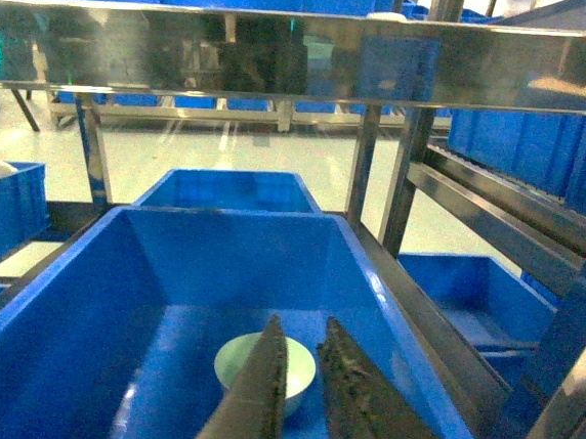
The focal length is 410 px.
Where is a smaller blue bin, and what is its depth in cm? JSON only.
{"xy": [183, 188], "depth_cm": 105.5}
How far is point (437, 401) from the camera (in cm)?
28.2
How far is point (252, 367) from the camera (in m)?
0.078
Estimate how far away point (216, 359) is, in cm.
49.0
